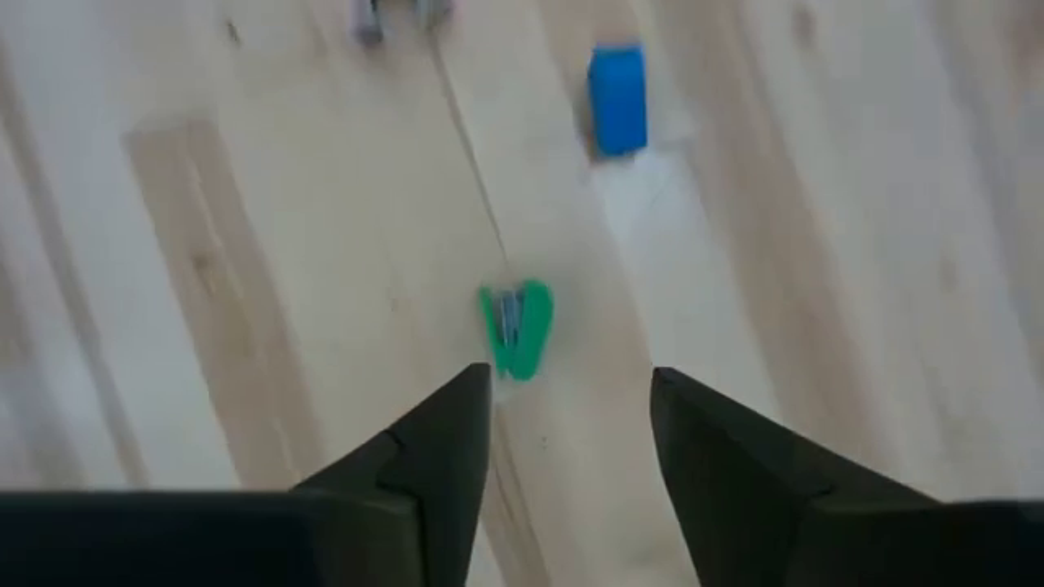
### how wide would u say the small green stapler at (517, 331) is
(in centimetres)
Close to 2.6 centimetres.

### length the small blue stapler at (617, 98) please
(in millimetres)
Roughly 41 millimetres.

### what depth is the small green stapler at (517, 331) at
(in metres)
I'd estimate 0.202 metres.

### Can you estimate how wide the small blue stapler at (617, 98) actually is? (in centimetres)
Something like 2.2 centimetres.

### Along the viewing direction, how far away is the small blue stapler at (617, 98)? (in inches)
It's about 7.7 inches away.

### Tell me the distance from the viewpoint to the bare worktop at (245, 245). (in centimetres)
Depth: 21.4 centimetres.

